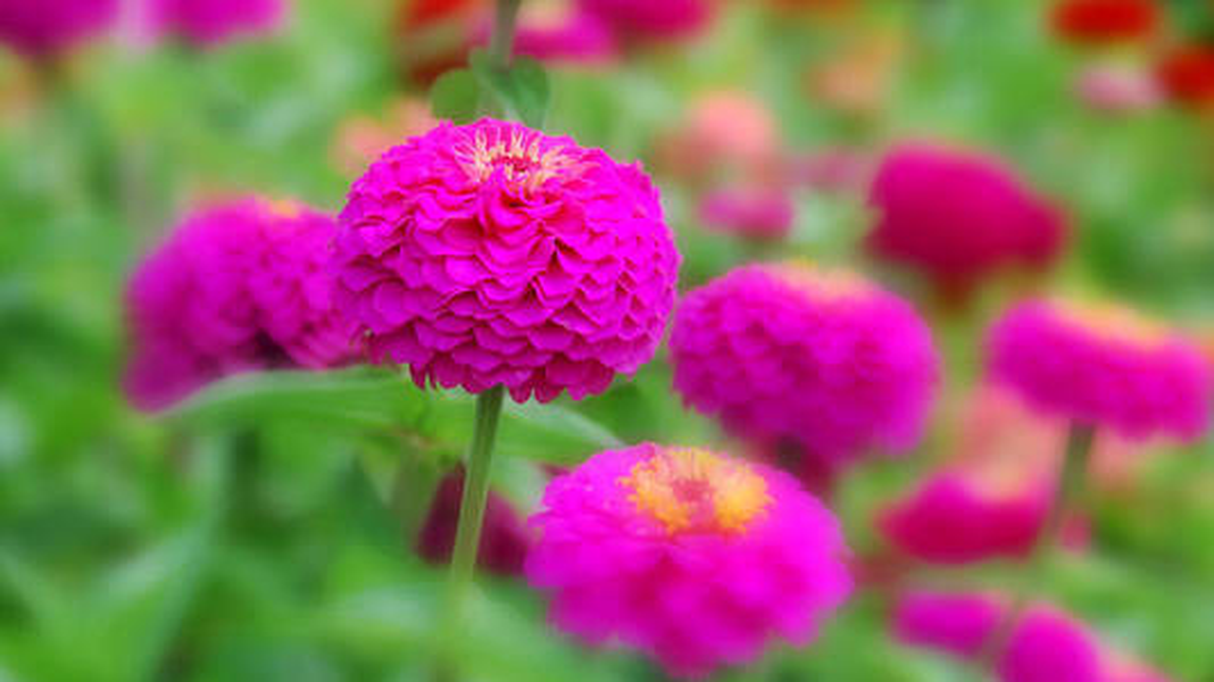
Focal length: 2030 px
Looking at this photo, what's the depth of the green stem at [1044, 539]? 746mm.
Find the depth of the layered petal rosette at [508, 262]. 457mm.
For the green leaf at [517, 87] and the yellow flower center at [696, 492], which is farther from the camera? The green leaf.
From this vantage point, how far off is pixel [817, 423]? 589mm.
